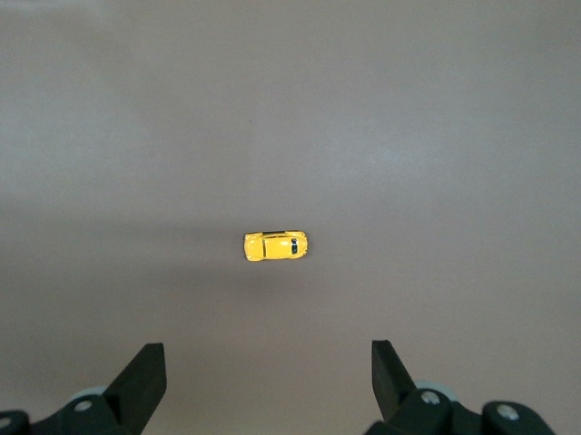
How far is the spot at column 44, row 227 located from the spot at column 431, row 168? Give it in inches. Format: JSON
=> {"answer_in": 27.4}
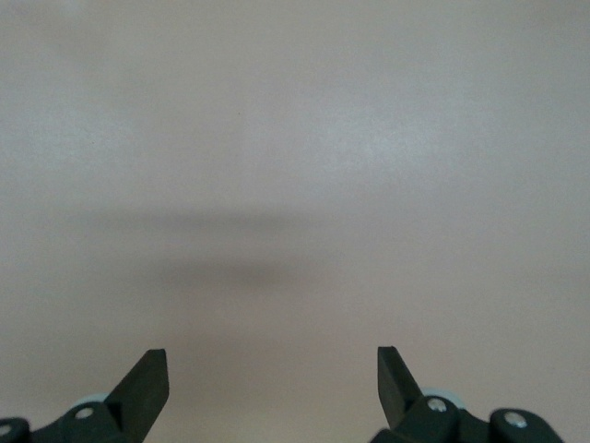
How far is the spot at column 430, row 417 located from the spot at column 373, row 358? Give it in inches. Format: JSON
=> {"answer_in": 21.6}
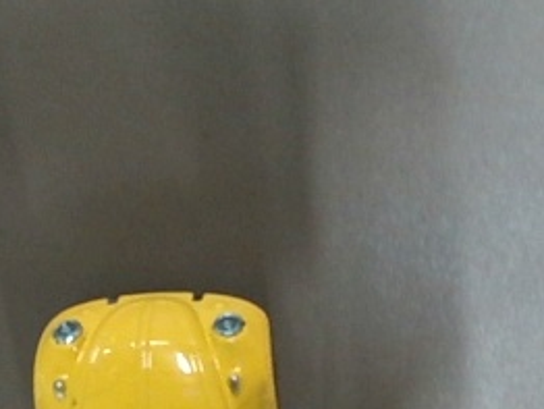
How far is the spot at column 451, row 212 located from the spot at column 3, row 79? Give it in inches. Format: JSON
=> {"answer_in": 3.6}
